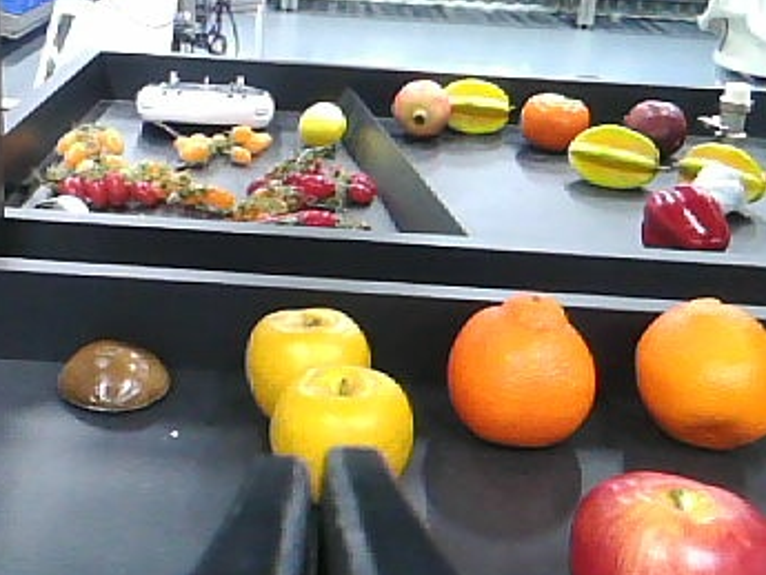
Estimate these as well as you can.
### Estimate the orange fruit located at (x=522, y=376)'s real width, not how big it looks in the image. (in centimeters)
9.4 cm

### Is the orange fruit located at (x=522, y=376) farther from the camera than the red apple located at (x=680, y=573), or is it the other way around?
the orange fruit

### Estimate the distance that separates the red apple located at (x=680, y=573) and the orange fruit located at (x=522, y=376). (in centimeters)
21.4 cm

